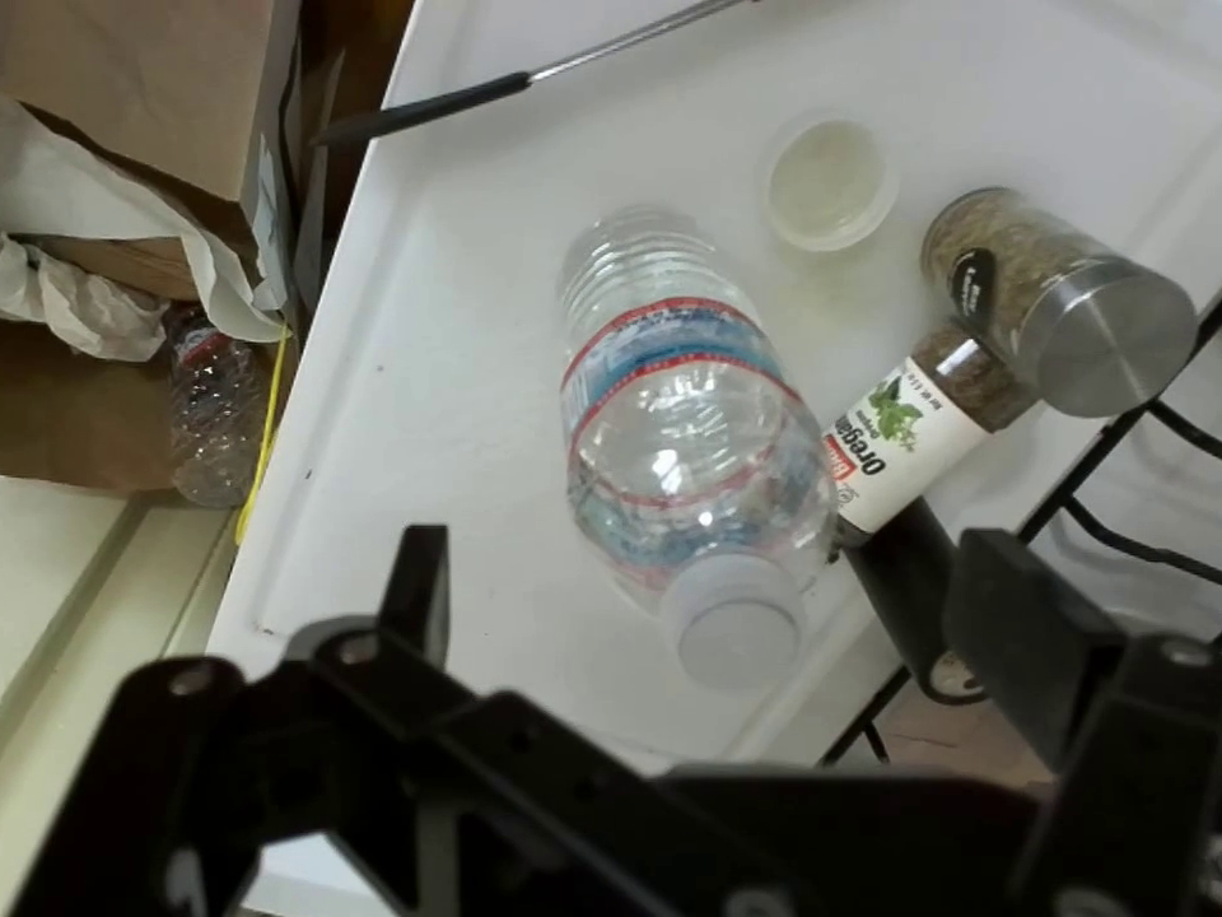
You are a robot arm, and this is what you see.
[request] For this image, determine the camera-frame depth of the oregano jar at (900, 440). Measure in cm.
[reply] 34
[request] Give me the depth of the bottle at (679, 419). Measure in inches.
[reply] 8
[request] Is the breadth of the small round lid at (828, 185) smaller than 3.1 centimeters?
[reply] Nope.
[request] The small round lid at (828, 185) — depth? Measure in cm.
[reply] 32
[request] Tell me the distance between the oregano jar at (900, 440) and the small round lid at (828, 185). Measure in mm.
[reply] 95
